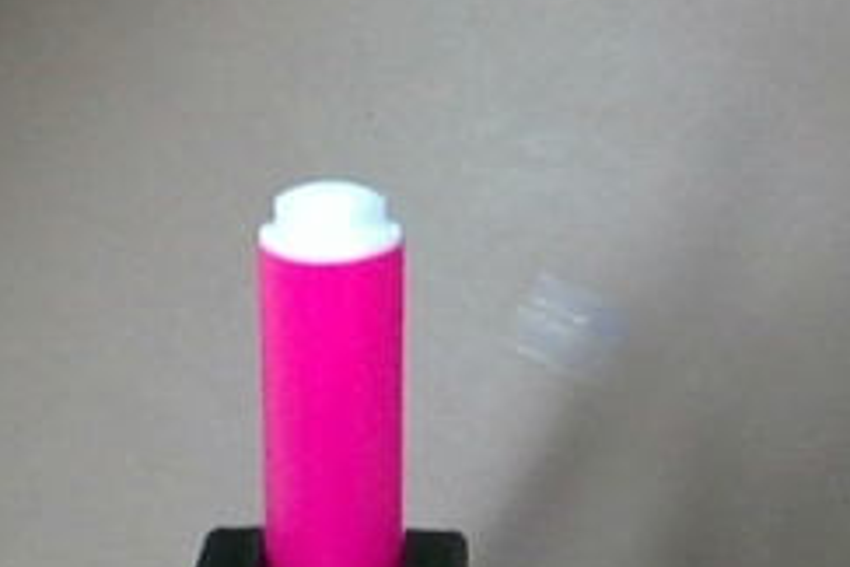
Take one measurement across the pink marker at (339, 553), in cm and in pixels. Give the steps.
Real size ~ 1.4 cm
Opposite edges: (267, 553), (400, 553)
Size in the image = 400 - 267 = 133 px
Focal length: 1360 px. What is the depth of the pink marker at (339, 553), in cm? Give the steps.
Distance = focal length * real size / size in the image = 1360 * 1.4 / 133 = 14.3 cm
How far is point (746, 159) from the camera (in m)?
0.394
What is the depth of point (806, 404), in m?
0.382
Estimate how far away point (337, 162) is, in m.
0.409
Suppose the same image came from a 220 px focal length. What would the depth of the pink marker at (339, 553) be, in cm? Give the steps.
Distance = focal length * real size / size in the image = 220 * 1.4 / 133 = 2.3 cm
